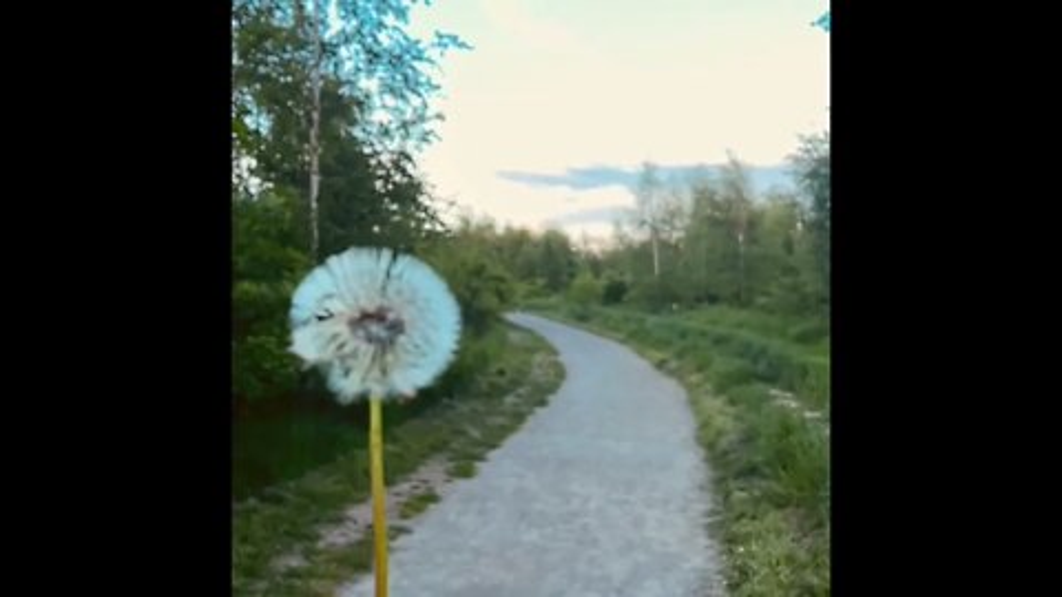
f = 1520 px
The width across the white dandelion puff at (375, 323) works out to 0.04 m.
